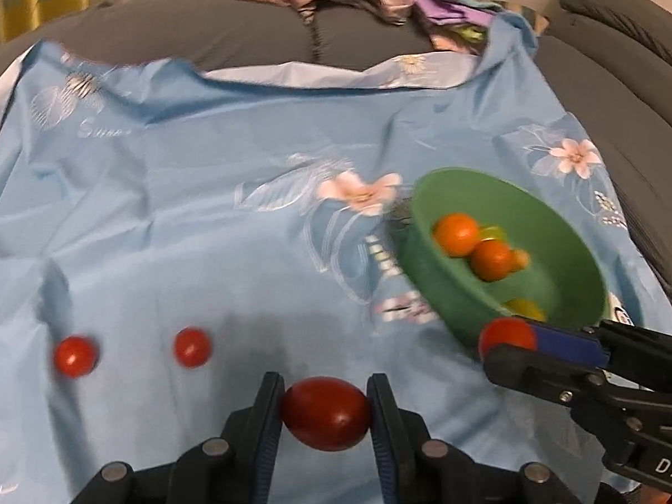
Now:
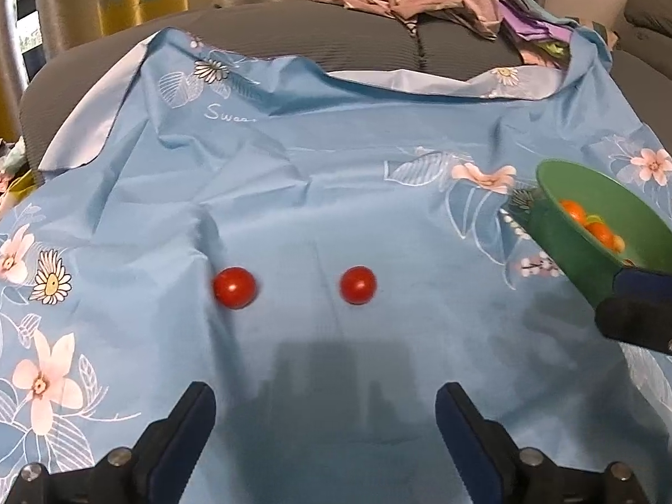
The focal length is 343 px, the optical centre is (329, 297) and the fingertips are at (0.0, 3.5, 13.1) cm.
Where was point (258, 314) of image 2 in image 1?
[99, 381]
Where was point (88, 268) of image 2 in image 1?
out of view
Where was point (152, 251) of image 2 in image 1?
[6, 319]
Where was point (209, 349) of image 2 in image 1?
[51, 427]
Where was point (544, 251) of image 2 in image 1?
[414, 289]
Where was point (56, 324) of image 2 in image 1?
out of view
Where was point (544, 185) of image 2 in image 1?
[416, 211]
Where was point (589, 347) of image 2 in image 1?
[461, 403]
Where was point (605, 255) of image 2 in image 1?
[477, 299]
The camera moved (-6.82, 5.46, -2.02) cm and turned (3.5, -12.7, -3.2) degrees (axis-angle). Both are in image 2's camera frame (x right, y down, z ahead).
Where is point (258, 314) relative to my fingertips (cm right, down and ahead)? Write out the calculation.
Same point in image 1: (99, 381)
Lens distortion: too large to triangulate
Depth by eye ≈ 25.0 cm
Right of the camera = (x − centre x) × depth / focal length = (258 − 329) × 25.0 / 343 = -5.2 cm
Down from the camera = (y − centre y) × depth / focal length = (314 − 297) × 25.0 / 343 = 1.2 cm
Offset = (right, down, depth) − fingertips = (-5.2, 1.2, 25.0) − (0.0, 3.5, 13.1) = (-5.2, -2.3, 11.9) cm
If I closed now, would that point be between the fingertips? no
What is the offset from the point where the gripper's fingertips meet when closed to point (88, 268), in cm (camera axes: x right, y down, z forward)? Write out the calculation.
Same point in image 1: out of view, so can't triangulate
Depth by eye ≈ 25.2 cm
Right of the camera ≈ -21.8 cm
Down from the camera ≈ -2.7 cm
Offset = (right, down, depth) − fingertips = (-21.8, -2.7, 25.2) − (0.0, 3.5, 13.1) = (-21.8, -6.2, 12.1) cm
If I closed now, would that point be between the fingertips? no
